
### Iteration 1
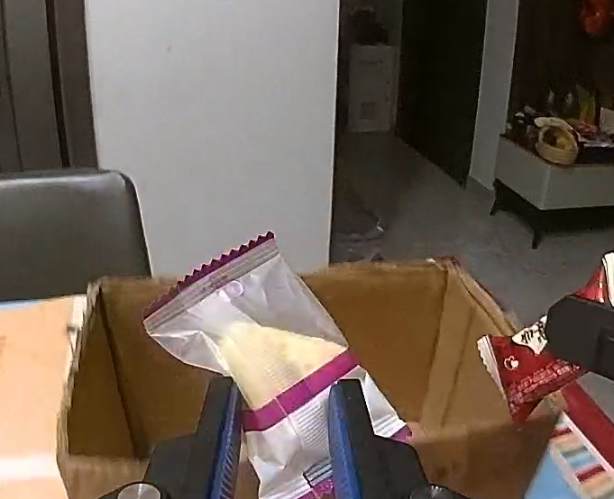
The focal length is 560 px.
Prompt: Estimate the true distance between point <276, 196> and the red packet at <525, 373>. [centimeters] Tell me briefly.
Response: Looks like 132 centimetres.

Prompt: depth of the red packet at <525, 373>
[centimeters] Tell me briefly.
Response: Close to 16 centimetres.

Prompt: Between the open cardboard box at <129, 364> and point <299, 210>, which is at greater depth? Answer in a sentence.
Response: Point <299, 210>, it's more distant.

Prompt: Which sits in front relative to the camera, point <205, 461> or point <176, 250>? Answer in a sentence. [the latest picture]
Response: Point <205, 461> is closer to the camera.

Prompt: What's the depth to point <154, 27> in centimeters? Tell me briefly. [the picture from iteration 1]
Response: Close to 116 centimetres.


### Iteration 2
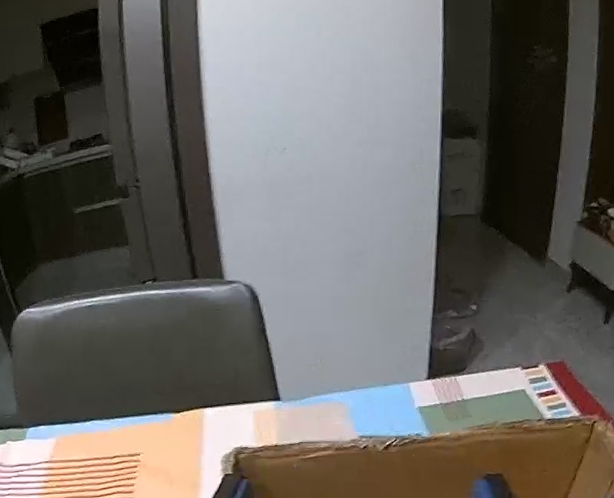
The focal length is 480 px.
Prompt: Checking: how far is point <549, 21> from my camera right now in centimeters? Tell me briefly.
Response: Approximately 229 centimetres.

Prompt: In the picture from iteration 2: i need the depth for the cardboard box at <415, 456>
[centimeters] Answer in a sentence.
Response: It's roughly 25 centimetres from the lens.

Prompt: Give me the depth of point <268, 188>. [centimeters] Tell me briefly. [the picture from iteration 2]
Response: Depth: 123 centimetres.

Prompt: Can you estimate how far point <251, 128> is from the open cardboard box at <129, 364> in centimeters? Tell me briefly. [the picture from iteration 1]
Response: Just about 107 centimetres.

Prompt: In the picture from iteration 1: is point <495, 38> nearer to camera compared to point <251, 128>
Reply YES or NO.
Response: NO

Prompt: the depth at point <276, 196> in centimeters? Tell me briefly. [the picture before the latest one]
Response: Approximately 145 centimetres.

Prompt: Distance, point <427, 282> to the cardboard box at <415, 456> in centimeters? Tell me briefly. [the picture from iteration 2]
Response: approx 117 centimetres

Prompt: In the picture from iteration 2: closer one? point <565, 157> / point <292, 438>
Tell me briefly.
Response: Closer: point <292, 438>

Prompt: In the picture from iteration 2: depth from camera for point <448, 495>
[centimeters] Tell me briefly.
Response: 26 centimetres from the camera.

